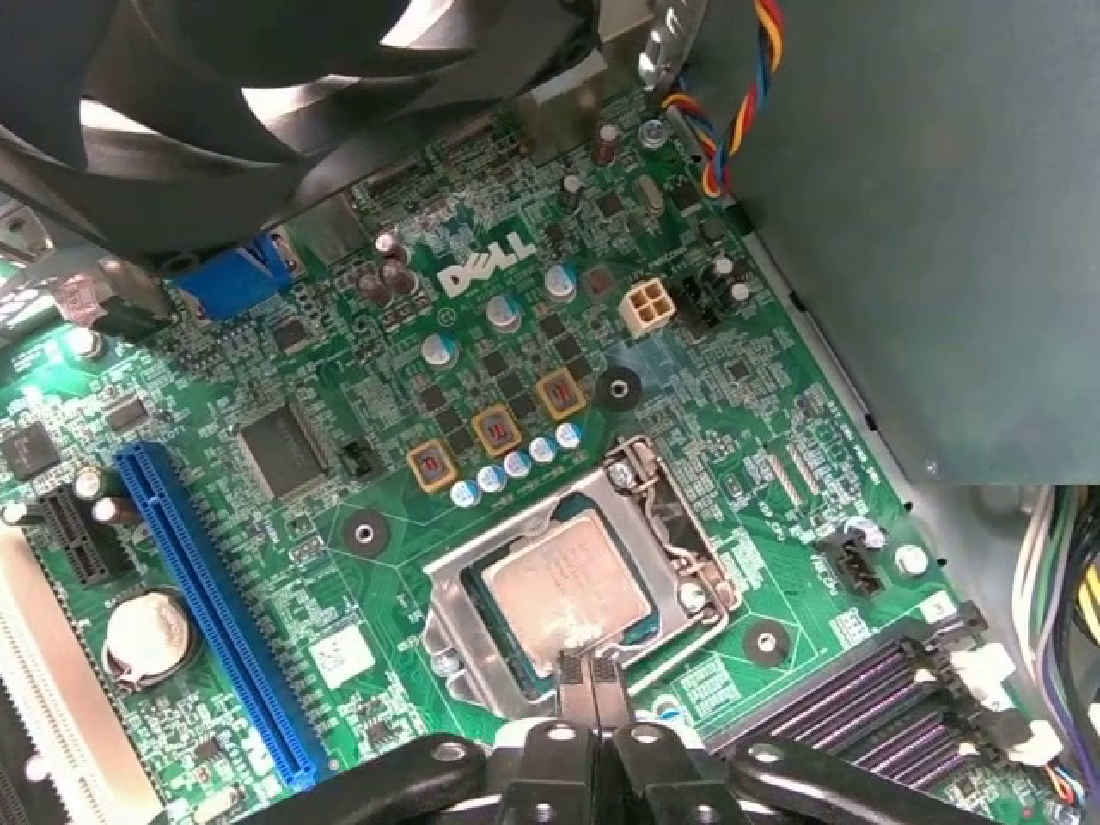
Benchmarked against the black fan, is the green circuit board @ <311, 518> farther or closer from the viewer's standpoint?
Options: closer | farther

farther

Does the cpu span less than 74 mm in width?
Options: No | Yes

Yes

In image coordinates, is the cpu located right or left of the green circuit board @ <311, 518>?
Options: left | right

right

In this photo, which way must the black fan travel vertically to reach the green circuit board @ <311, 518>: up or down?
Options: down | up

down

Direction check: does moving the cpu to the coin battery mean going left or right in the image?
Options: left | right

left

